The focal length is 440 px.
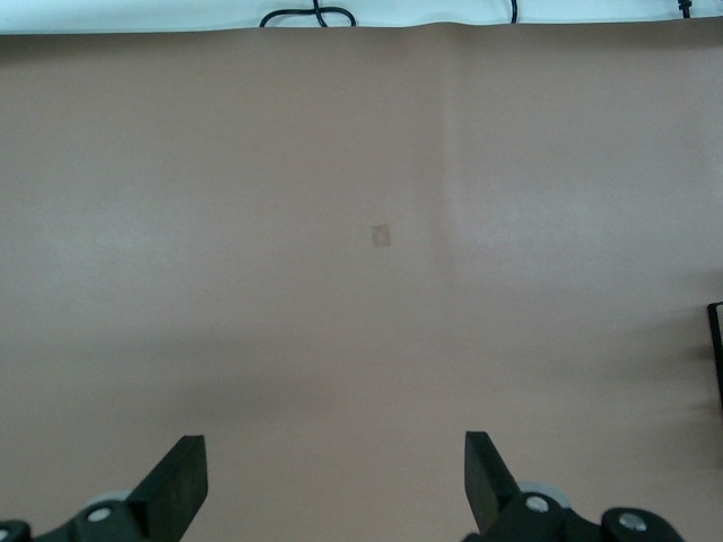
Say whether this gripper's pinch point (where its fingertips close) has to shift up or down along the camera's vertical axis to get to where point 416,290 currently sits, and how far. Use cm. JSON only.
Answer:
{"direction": "up", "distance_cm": 4.2}

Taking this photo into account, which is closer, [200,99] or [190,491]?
[190,491]

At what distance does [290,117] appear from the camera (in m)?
0.590

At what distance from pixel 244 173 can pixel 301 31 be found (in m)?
0.208

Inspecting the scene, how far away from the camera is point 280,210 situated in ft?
1.936

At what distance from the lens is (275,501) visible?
0.587 meters

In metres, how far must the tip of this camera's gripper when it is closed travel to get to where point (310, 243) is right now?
0.444

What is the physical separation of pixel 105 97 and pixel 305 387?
0.478 metres

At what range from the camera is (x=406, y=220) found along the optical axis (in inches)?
23.25

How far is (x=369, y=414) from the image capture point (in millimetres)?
589

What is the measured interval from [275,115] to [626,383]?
0.600 m

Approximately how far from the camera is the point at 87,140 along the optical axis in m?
0.589

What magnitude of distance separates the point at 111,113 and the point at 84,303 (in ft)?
0.854

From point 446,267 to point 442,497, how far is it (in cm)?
31.2

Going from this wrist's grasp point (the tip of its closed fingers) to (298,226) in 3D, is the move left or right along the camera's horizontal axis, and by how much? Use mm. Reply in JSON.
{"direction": "left", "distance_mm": 79}

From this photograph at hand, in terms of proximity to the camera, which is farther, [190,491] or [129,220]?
[129,220]

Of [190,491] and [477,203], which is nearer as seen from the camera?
[190,491]

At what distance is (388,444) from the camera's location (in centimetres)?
58.9

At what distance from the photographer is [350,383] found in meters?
0.590

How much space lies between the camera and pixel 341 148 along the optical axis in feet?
1.937

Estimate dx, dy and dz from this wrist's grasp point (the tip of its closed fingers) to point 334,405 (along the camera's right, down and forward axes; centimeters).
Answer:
(-3.0, 11.3, 42.5)

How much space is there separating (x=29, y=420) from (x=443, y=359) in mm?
562

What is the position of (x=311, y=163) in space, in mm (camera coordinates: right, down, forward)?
(-73, -152, 590)

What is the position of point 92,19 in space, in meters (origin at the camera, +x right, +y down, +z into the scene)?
(-0.369, -0.346, 0.587)

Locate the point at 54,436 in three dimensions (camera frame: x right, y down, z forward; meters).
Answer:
(-0.417, 0.216, 0.584)
